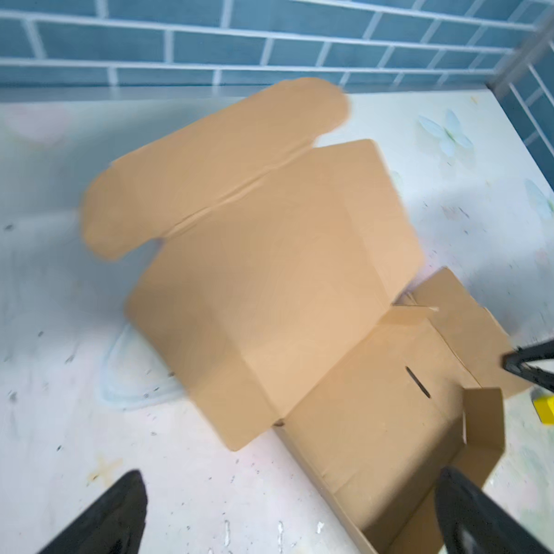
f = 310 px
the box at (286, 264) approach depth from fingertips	17 centimeters
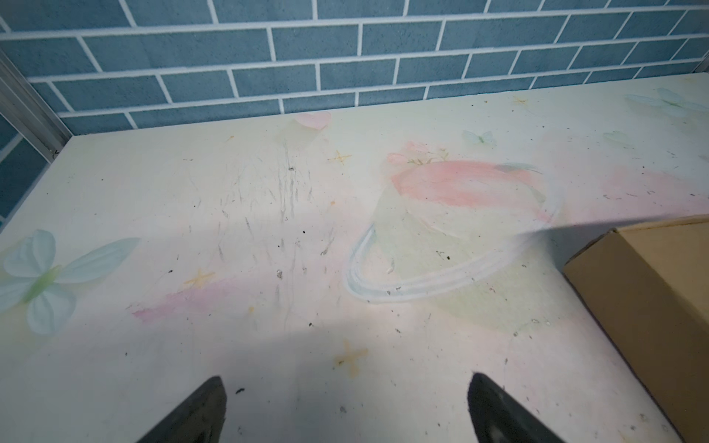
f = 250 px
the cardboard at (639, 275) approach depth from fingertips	7 centimeters
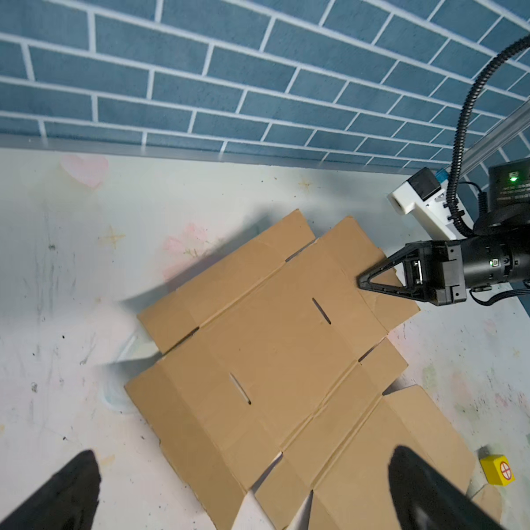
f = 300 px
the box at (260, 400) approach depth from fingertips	18 centimeters
